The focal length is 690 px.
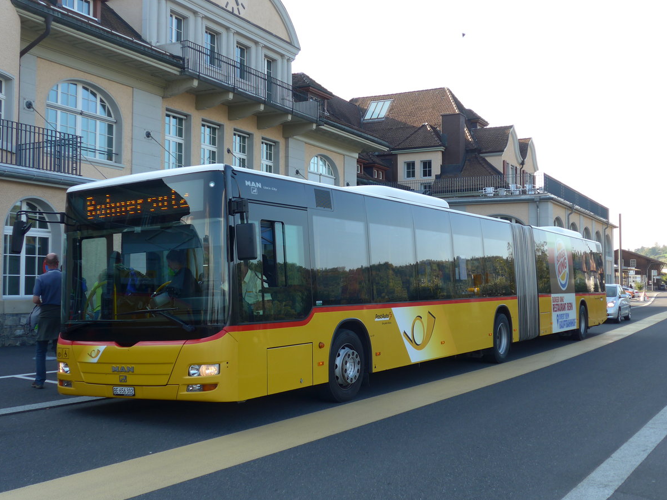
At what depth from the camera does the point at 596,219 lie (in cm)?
5085

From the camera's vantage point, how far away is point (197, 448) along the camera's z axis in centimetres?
645

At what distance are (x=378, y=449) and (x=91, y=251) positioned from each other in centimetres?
397

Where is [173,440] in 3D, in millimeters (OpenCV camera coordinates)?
(-1578, 1888, 6777)

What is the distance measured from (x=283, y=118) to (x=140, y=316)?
19.5 meters

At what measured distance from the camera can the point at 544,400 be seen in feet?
29.7

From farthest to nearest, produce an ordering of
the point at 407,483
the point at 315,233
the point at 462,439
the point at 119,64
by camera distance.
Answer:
the point at 119,64 → the point at 315,233 → the point at 462,439 → the point at 407,483

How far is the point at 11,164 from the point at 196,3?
9.94m

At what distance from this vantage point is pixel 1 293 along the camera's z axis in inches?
645

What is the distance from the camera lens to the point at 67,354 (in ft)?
25.4

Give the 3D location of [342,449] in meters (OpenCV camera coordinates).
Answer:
(0.08, 1.84, 6.34)

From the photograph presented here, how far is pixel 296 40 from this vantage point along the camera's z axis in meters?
28.4

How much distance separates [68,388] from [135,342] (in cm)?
120

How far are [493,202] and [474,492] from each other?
36.1 meters

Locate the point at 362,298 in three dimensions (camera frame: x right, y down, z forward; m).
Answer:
(0.39, 0.66, 9.37)

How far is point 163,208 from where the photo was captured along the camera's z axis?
7343 millimetres

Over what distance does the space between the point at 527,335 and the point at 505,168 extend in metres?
33.3

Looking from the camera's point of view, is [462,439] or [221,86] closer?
[462,439]

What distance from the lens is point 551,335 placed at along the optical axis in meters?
21.4

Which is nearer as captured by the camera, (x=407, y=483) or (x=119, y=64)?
(x=407, y=483)

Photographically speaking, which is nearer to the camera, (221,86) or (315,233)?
(315,233)

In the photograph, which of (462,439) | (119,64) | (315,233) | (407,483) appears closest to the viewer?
(407,483)

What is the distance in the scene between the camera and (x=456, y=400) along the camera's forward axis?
358 inches
